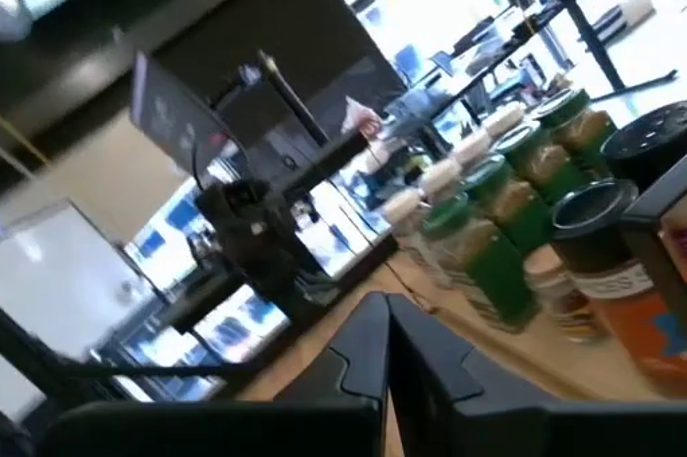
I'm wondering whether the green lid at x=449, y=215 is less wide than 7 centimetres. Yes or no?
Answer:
yes
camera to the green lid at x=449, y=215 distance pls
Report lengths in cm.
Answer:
31.3 centimetres
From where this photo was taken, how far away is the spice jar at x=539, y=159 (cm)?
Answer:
33.2 centimetres
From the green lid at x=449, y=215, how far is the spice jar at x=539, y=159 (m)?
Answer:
0.088 metres
